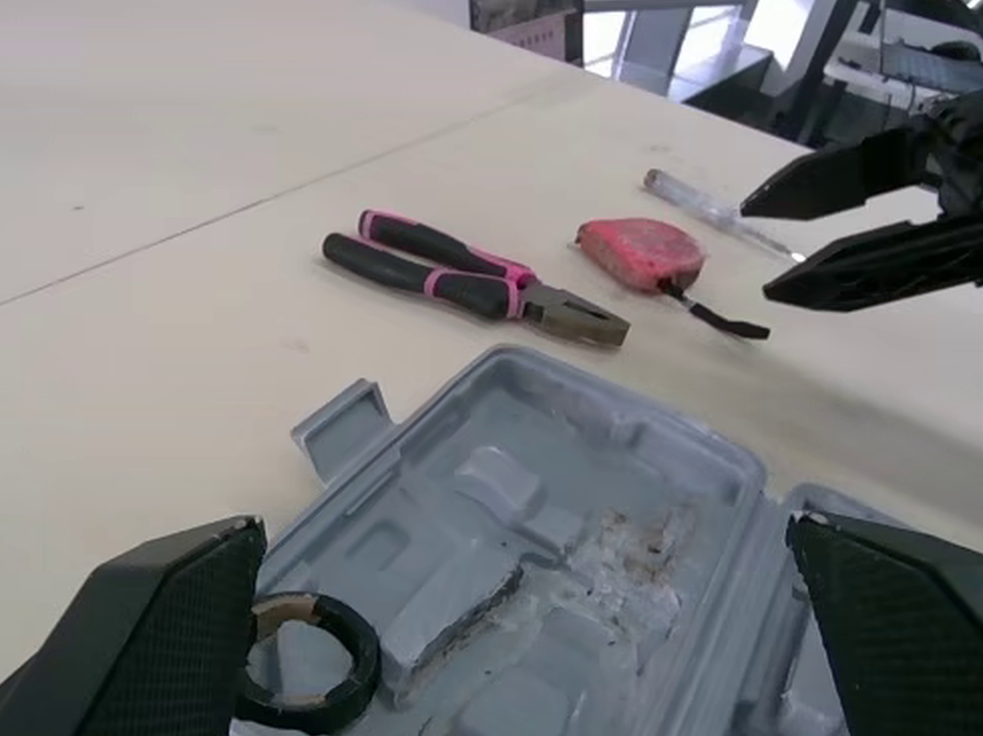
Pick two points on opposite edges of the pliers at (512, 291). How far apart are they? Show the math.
Actual size ≈ 15.1 cm
Opposite edges: (341, 233), (627, 330)
Size in the image = √((627 − 341)² + (330 − 233)²) = 302 px
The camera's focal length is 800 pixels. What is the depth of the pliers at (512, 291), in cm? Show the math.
Depth = focal length × actual size ÷ size in the image = 800 × 15.1 ÷ 302 = 40.0 cm
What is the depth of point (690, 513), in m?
0.287
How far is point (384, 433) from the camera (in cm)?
27.8
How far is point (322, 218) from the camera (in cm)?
43.7
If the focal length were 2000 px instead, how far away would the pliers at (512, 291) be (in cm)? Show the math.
Depth = focal length × actual size ÷ size in the image = 2000 × 15.1 ÷ 302 = 100.0 cm
